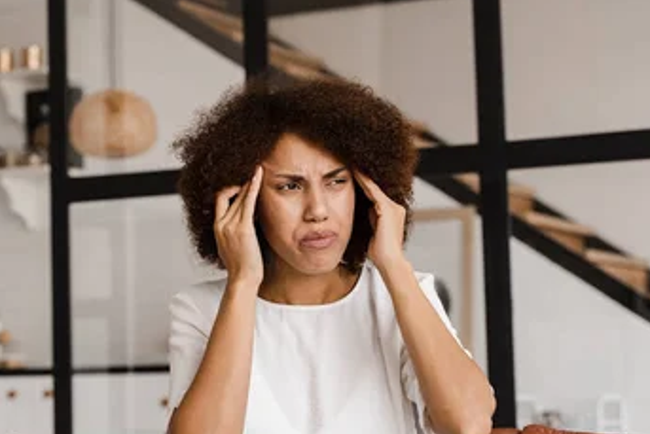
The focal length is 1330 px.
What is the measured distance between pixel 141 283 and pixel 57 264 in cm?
22

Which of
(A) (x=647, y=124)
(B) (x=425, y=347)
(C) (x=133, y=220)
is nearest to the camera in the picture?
(B) (x=425, y=347)

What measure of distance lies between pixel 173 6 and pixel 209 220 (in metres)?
1.58

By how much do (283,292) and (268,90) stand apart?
0.30 meters

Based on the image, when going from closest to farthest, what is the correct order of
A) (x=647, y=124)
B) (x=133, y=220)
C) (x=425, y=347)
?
1. (x=425, y=347)
2. (x=647, y=124)
3. (x=133, y=220)

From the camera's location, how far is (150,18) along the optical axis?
3.53 m

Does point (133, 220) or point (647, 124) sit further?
point (133, 220)

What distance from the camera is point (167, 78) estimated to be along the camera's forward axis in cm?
351

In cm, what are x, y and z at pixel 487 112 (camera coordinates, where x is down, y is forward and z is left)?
(-23, 294, -36)

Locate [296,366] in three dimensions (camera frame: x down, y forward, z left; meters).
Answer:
(0.21, 1.84, 0.04)

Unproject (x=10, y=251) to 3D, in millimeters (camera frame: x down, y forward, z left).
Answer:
(169, 6540, 1556)

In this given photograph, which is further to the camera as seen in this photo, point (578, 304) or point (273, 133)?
point (578, 304)

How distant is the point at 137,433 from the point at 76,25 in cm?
106

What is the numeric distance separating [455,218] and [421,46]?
0.52 meters

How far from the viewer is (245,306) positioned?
5.81 ft

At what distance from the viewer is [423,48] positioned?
3420mm

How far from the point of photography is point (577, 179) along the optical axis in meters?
2.88

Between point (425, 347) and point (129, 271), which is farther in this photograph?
point (129, 271)

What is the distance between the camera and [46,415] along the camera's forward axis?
561 cm

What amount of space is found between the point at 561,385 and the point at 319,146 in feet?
4.34

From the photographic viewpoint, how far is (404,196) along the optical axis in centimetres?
194

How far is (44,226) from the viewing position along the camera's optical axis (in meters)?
6.47

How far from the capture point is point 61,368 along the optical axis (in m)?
3.35
